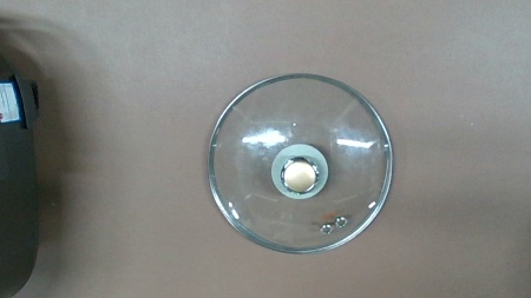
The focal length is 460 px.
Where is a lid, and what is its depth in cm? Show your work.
Pixel: (301, 151)
Edge pixels: (208, 163), (392, 163)
Size in pixels = 392 − 208 = 184 px
Physical size ≈ 24.0 cm
Depth = focal length × physical size ÷ size in pixels = 460 × 24.0 ÷ 184 = 60.0 cm
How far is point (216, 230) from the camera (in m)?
0.623
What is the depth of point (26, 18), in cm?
58.0
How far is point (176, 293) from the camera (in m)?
0.643
